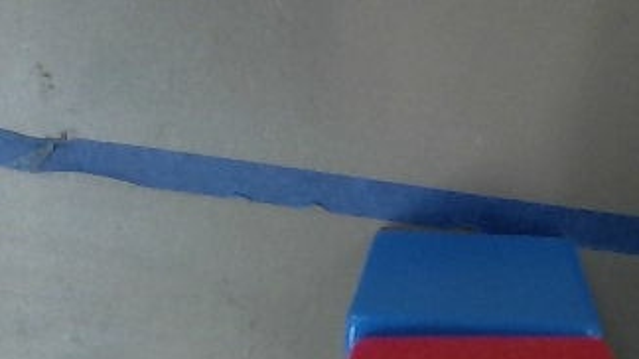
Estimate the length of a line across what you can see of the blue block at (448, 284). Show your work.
Real span ≈ 4.9 cm
Edges: (357, 289), (585, 278)
Span in pixels = √((585 - 357)² + (289 - 278)²) = 228 px
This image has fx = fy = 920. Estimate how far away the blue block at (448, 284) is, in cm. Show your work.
Distance = focal length × real span / span in pixels = 920 × 4.9 / 228 = 19.8 cm
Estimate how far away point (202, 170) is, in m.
0.219
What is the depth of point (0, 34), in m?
0.211
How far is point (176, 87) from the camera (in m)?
0.213
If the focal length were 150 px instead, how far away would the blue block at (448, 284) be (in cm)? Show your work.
Distance = focal length × real span / span in pixels = 150 × 4.9 / 228 = 3.2 cm
